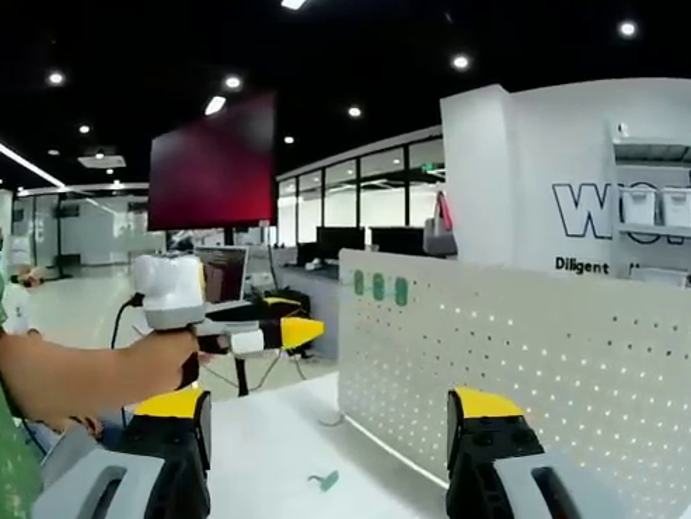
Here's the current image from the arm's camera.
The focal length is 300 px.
**Question:** Between the spot at x=381, y=364 and the spot at x=327, y=406, which is at greater depth? Reply in plain English.
**Answer:** The spot at x=327, y=406 sits farther back.

**Question:** Between the spot at x=79, y=321 and the spot at x=229, y=490, which is at greater depth? Reply in plain English.
**Answer:** The spot at x=79, y=321 sits farther back.

**Question:** Between the spot at x=173, y=337 and the spot at x=419, y=435, which is at greater depth? Reply in plain English.
**Answer:** The spot at x=419, y=435 sits farther back.

**Question:** How far does the camera sit from the spot at x=168, y=208? A rough figure will do. Reply in plain English.
**Answer:** The spot at x=168, y=208 sits about 846 millimetres away.

